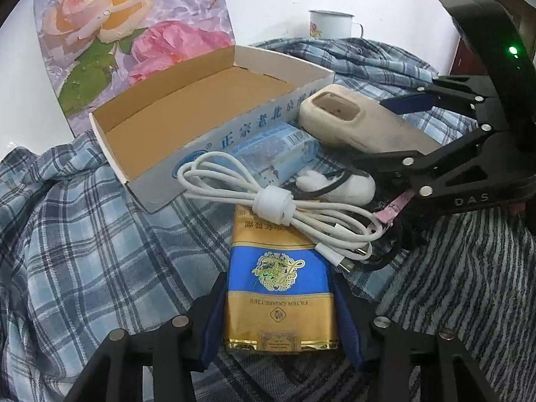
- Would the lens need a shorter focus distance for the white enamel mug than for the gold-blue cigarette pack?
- no
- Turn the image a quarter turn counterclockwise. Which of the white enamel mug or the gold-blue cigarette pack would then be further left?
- the white enamel mug
